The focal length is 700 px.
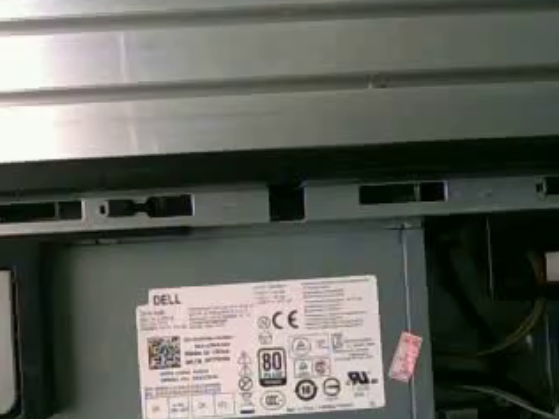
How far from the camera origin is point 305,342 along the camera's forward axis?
0.726 feet

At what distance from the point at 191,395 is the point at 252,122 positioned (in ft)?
0.657

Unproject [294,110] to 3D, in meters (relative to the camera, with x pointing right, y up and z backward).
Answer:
(0.008, 0.053, -0.389)

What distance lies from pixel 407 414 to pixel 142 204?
106 mm

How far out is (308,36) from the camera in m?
0.394

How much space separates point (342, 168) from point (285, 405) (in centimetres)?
7.6

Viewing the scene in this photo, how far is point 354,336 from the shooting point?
0.729ft

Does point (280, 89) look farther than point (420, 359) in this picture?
Yes

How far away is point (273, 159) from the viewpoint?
214 mm

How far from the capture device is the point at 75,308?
217mm

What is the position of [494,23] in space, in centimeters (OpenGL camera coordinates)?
(11.8, 10.2, -40.1)

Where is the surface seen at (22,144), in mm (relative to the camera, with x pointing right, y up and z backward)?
(-140, 35, -378)

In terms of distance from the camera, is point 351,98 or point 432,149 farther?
point 351,98

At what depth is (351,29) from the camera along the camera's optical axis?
0.396 meters

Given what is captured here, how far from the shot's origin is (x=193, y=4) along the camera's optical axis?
15.44 inches

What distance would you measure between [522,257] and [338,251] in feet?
0.202

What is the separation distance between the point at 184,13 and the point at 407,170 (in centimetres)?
21.8

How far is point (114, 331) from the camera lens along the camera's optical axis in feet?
0.713

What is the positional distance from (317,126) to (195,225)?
0.188 metres

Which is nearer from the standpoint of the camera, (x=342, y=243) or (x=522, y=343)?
(x=342, y=243)

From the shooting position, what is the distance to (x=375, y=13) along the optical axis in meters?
0.398
